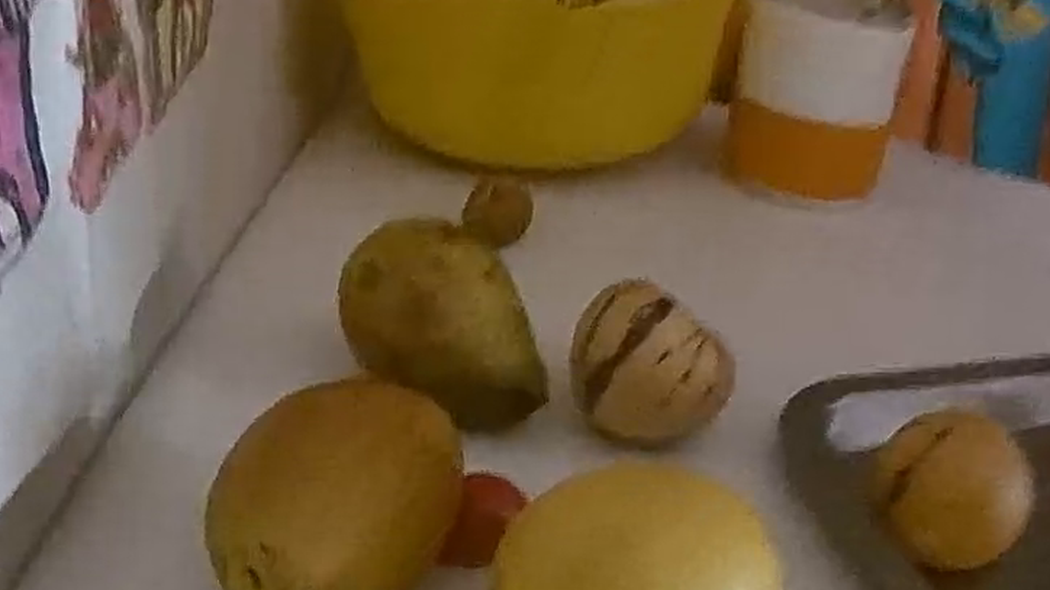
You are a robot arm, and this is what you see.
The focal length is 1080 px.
If the photo is rotated 90 degrees clockwise, which ends up farther left: the pear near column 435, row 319 or the round tan fruit near column 637, row 587?
=> the round tan fruit
If pixels are streamed from the bottom row upward, does the round tan fruit near column 637, row 587 arrive after the pear?
=> no
Nudge the pear a little rightward in the picture: are the round tan fruit near column 637, row 587 and the pear then further apart or closer together?
=> closer together
Does the round tan fruit near column 637, row 587 fail to be nearer the camera than the pear?
=> no
Is it false that the pear is closer to the camera than the round tan fruit near column 637, row 587?
=> yes
If the pear and the round tan fruit near column 637, row 587 traded places, would the round tan fruit near column 637, row 587 then be on the right or left of the pear in the photo?
=> left
